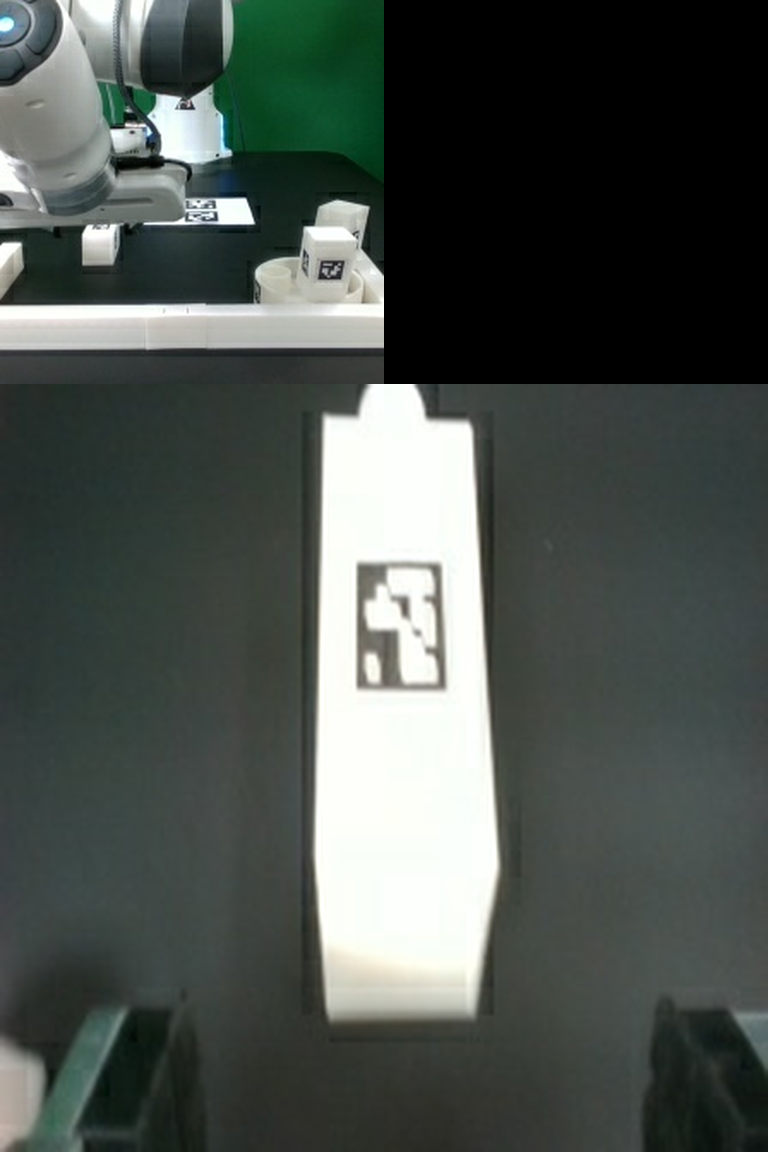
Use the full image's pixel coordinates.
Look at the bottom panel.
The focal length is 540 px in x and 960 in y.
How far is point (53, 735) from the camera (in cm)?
14.3
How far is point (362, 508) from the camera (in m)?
0.12
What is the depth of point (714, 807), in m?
0.14
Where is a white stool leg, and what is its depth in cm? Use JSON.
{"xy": [413, 728], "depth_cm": 10.8}
